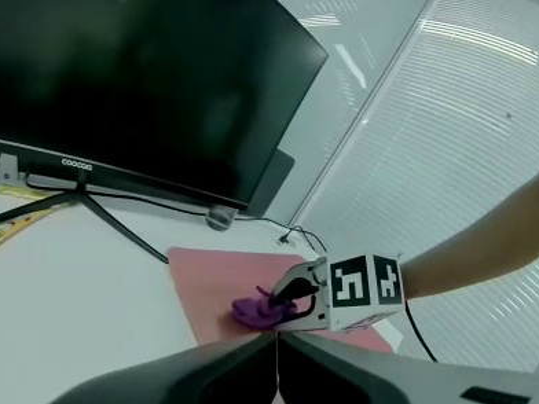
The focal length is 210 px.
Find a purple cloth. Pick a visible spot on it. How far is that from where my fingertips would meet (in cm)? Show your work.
Where the fingertips would meet: at (291, 325), depth ≈ 11.0 cm
Purple cloth: at (263, 312), depth ≈ 28.2 cm
Ahead = object depth − fingertip depth = 28.2 − 11.0 = 17.2 cm
Right of the fingertips ≈ -2.8 cm
Down from the fingertips ≈ 6.4 cm
Distance = √(ahead² + right² + down²) = √(17.2² + (-2.8)² + 6.4²) = 18.6 cm
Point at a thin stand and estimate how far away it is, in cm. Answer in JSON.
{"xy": [125, 231], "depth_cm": 31.2}
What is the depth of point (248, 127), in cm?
33.5
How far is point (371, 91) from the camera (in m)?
0.716
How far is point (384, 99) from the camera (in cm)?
72.2
